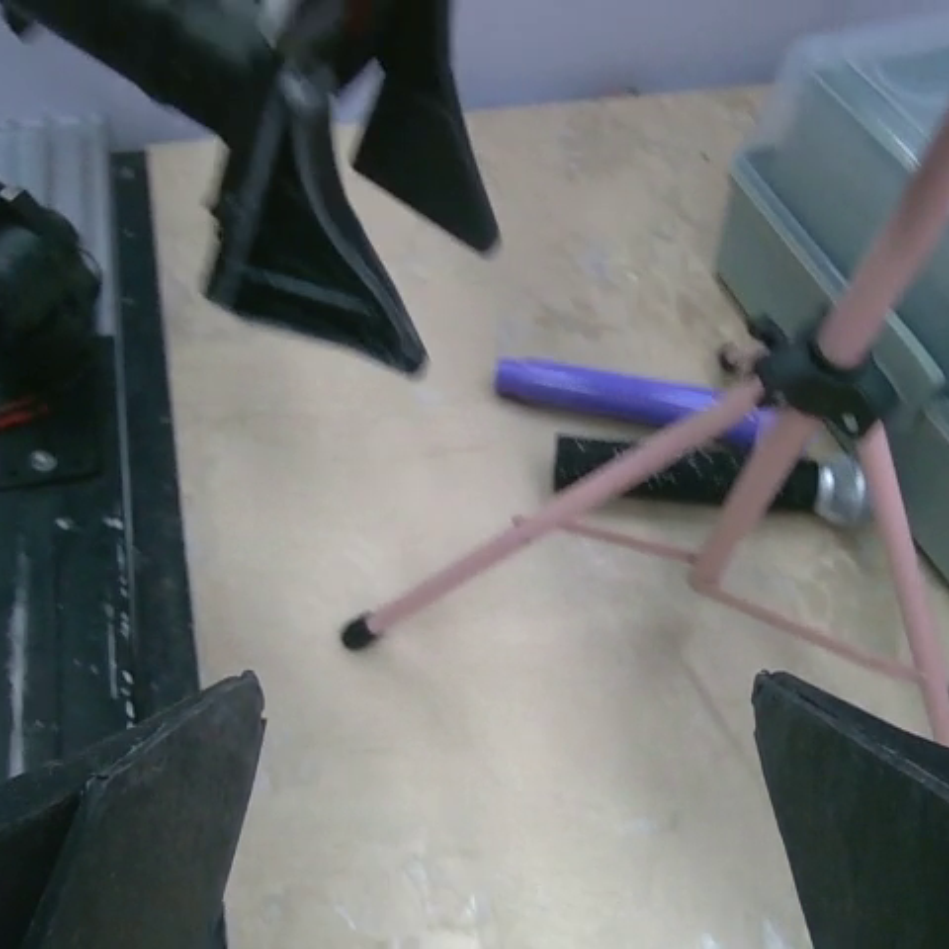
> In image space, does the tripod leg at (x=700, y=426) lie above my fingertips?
Yes.
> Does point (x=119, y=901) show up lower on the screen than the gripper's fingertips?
Yes.
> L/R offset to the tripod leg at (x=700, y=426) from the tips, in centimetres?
Right 8.7 cm.
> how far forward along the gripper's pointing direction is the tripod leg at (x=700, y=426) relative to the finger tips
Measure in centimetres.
22.3 cm.
